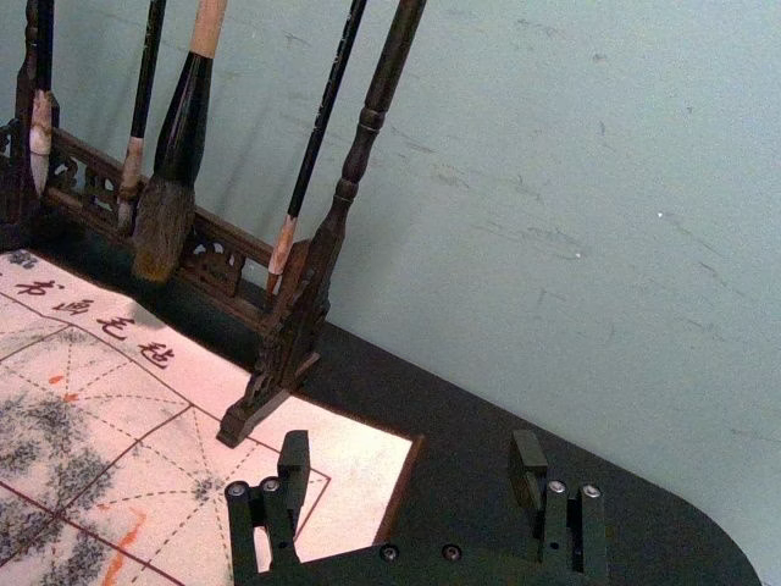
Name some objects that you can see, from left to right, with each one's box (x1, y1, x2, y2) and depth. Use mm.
white calligraphy felt mat: [0, 251, 412, 586], 248 mm
wooden brush stand: [0, 0, 425, 447], 428 mm
calligraphy brush: [29, 0, 54, 197], 322 mm
calligraphy brush: [118, 0, 166, 236], 313 mm
calligraphy brush: [133, 0, 227, 282], 286 mm

